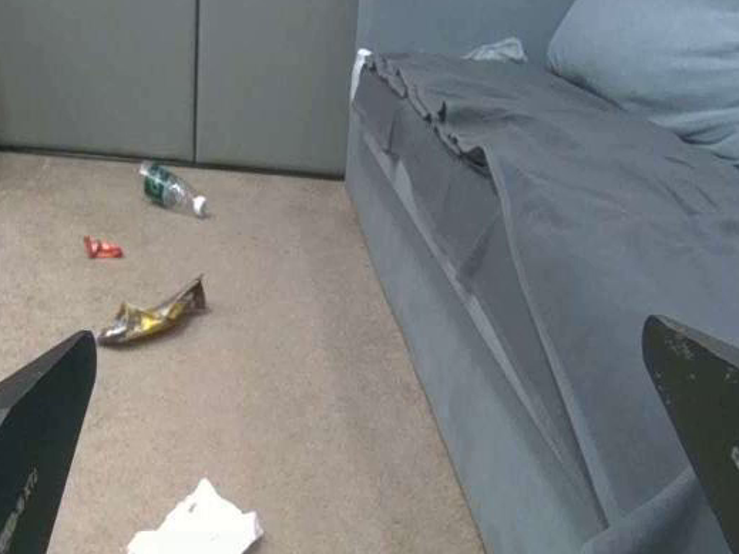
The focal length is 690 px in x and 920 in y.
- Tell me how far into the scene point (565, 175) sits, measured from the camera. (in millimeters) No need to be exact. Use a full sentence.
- In camera coordinates, point (565, 175) has a depth of 756 millimetres.
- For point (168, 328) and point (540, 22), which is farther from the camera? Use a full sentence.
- When point (168, 328) and point (540, 22) are compared by camera distance, the farther is point (540, 22).
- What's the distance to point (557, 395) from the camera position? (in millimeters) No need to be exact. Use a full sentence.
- The estimated depth of point (557, 395) from the camera is 603 millimetres.
